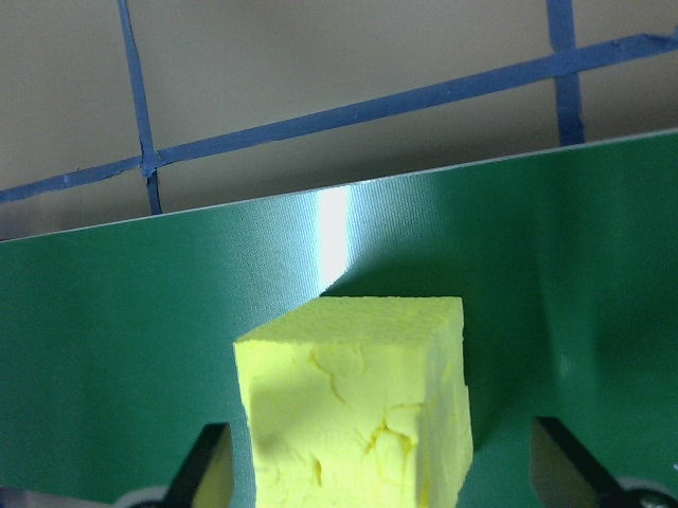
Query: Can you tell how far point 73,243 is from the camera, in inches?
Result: 9.7 in
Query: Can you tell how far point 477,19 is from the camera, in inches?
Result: 8.8 in
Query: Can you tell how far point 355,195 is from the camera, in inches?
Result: 7.3 in
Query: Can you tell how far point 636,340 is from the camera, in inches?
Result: 6.1 in
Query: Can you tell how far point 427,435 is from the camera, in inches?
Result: 5.0 in
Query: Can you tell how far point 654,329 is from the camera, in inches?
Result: 6.0 in
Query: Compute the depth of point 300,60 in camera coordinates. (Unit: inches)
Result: 10.2 in
